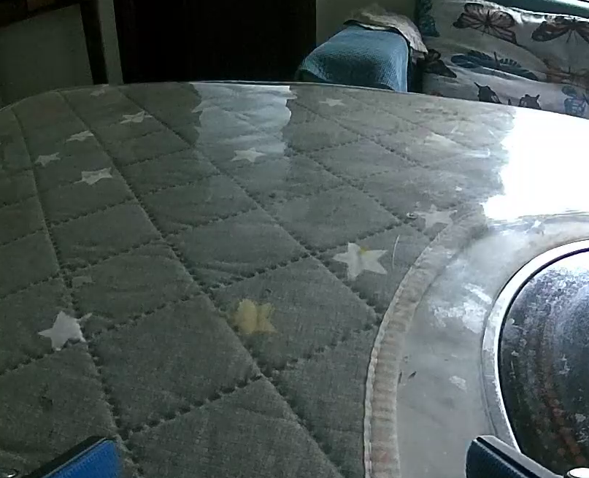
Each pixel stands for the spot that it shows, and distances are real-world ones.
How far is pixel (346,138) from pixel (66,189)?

Roughly 7.6 inches

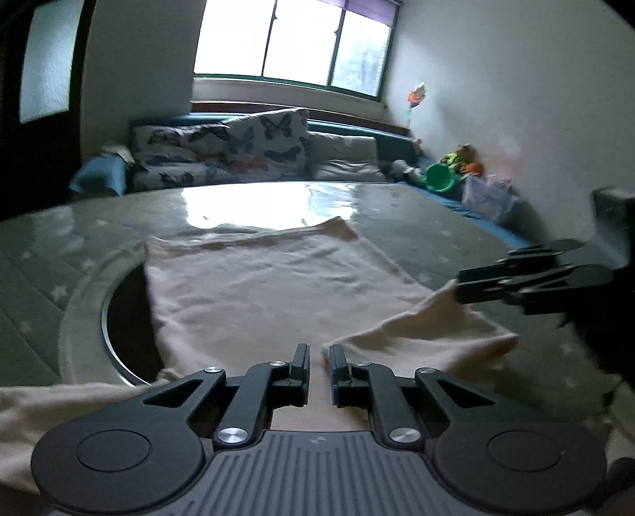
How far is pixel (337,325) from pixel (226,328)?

Roughly 4.0 inches

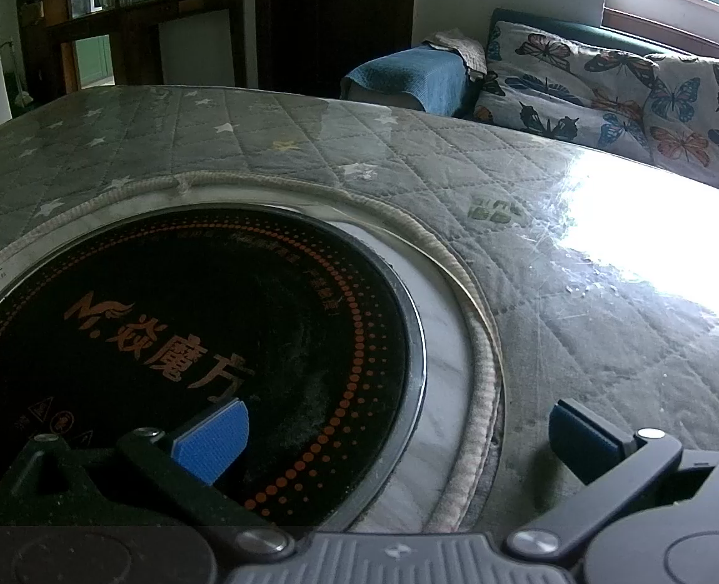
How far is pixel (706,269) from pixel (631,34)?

Roughly 76.1 inches

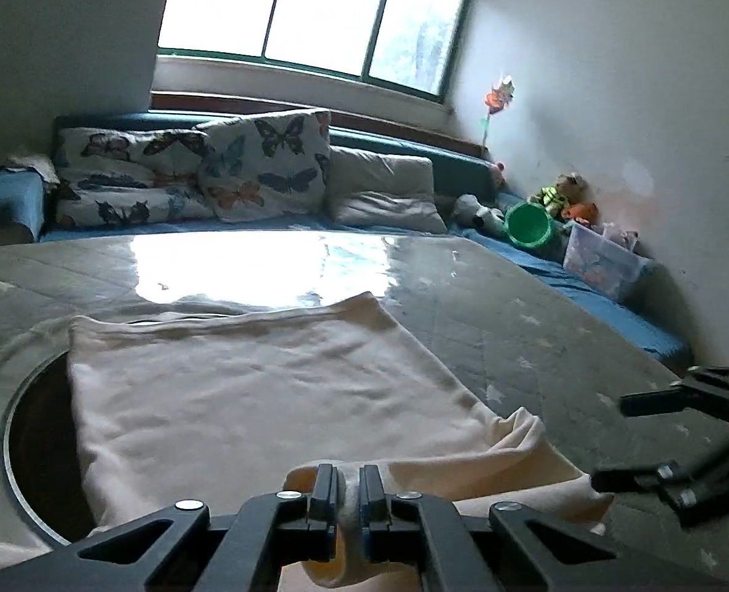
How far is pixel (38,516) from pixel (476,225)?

Roughly 94.9 inches

